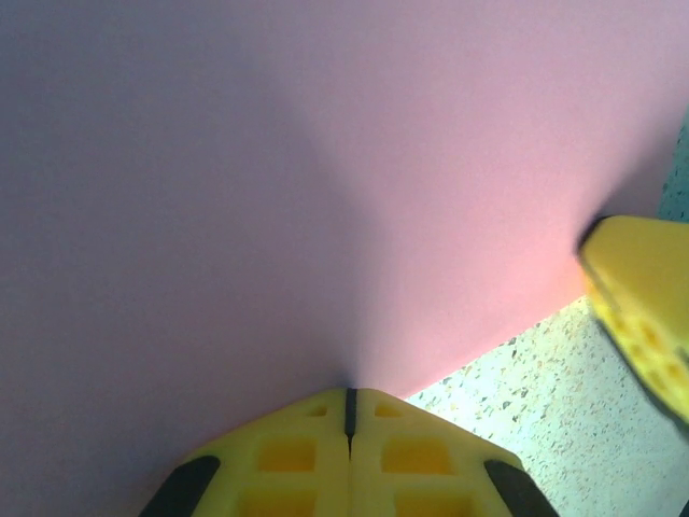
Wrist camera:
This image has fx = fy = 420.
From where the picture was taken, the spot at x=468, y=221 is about ten centimetres away.
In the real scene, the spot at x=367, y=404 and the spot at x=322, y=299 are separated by two centimetres, point to point.
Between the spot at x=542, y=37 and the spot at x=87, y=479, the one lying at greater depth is the spot at x=542, y=37.
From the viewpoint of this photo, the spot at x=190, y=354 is seven centimetres away.
